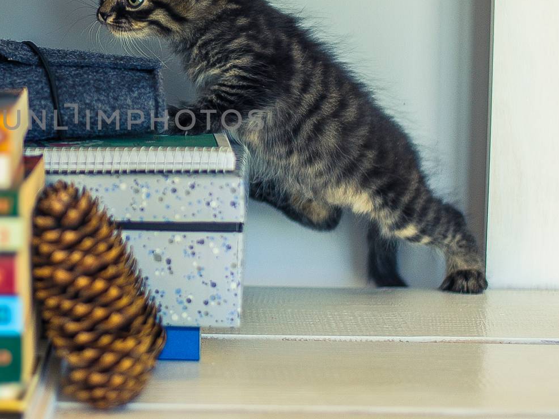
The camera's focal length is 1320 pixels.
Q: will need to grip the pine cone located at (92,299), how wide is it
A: Something like 6.4 cm.
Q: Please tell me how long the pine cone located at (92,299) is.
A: Best guess, 13.8 cm.
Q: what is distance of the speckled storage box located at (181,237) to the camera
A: Estimated at 88.2 cm.
